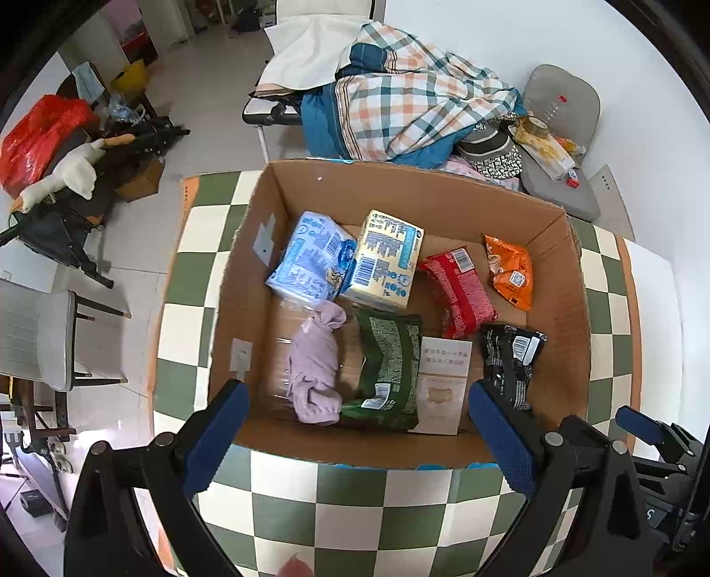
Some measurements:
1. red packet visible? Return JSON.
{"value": true}
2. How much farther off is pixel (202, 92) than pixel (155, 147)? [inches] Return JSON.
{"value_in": 12.6}
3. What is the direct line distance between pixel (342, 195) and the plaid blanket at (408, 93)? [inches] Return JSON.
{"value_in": 26.1}
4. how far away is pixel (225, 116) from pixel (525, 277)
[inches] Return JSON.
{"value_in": 77.2}
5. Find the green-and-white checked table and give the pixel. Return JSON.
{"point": [337, 502]}
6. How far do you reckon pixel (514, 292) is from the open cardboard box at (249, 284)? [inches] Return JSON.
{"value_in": 11.6}
